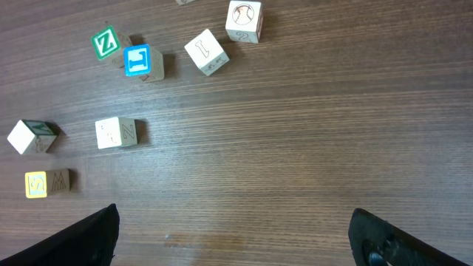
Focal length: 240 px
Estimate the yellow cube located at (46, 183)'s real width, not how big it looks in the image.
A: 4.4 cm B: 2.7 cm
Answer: B
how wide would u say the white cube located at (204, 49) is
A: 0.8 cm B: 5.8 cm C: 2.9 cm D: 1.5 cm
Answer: C
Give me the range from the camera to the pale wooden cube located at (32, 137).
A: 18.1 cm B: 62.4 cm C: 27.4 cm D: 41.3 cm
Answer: C
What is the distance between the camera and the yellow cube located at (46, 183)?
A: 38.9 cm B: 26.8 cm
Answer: B
